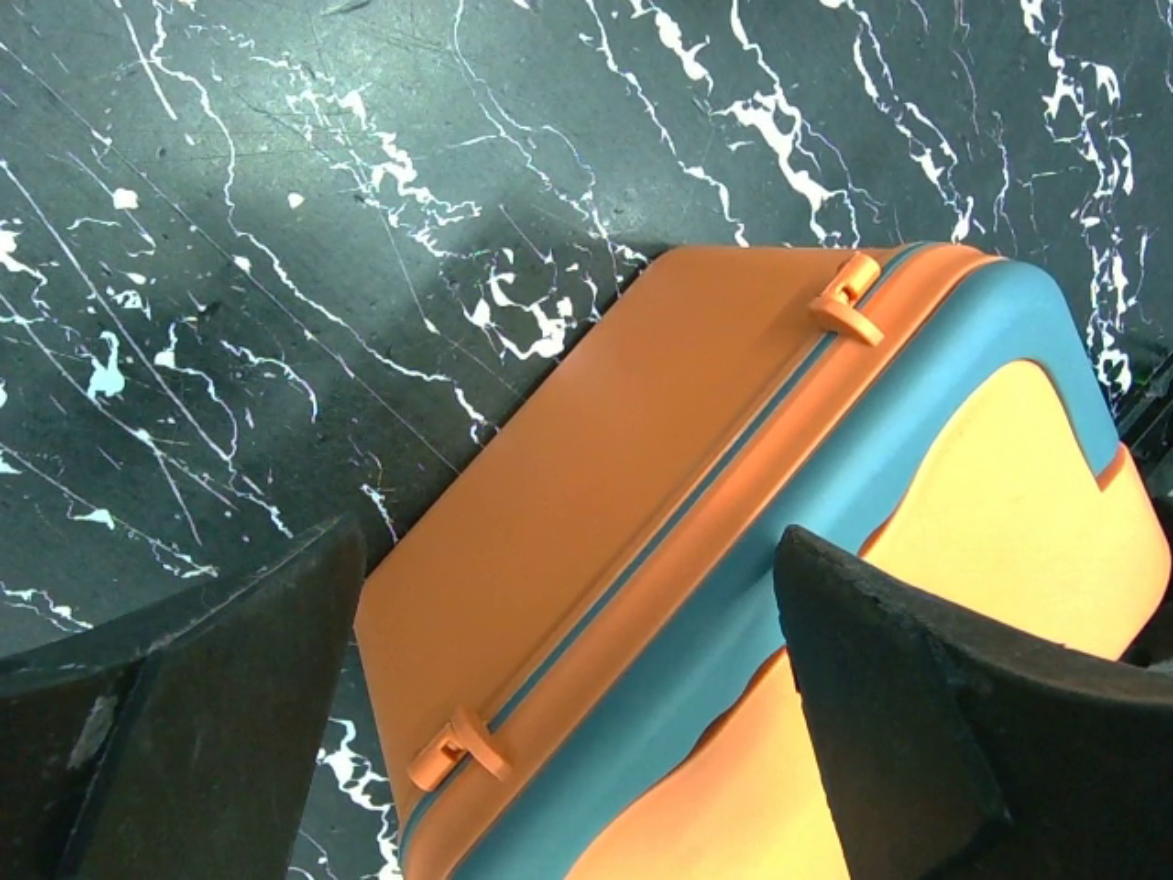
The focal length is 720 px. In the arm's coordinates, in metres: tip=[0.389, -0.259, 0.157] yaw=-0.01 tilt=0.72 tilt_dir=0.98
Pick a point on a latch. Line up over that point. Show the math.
Latch: pixel (833, 310)
Spot straight below the gripper: (412, 400)
Gap right in the picture ≈ 0.072 m
Gap up in the picture ≈ 0.043 m
Picture right, in the arm's axes = (cos(yaw), sin(yaw)) = (cos(-0.01), sin(-0.01)) = (1.000, -0.010)
Picture up, in the arm's axes = (-sin(yaw), cos(yaw)) = (0.010, 1.000)
Move = gap right × picture right + gap up × picture up = 0.072 × (1.000, -0.010) + 0.043 × (0.010, 1.000) = (0.072, 0.042) m
New position = tip + move = (0.389, -0.259) + (0.072, 0.042) = (0.461, -0.217) m
Distance to move = √(0.072² + 0.042²) = 0.083 m
Already lined up (within 0.02 m)? 0.083 ≥ 0.02, so no
